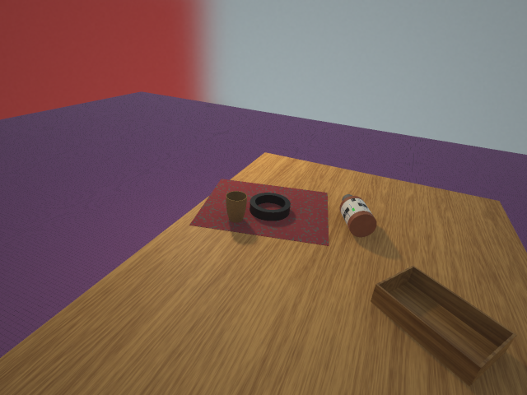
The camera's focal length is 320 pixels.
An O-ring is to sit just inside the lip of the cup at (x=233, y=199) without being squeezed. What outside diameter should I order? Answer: about 46 mm
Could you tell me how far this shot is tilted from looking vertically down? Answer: about 62 degrees
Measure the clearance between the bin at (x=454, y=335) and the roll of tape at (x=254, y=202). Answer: about 289 mm
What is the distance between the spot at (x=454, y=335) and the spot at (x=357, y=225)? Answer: about 277 mm
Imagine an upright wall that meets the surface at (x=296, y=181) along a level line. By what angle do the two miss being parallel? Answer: about 90 degrees
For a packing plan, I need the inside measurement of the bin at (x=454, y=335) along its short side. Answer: about 96 mm
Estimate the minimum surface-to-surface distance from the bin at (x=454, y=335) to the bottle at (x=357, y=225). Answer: about 143 mm
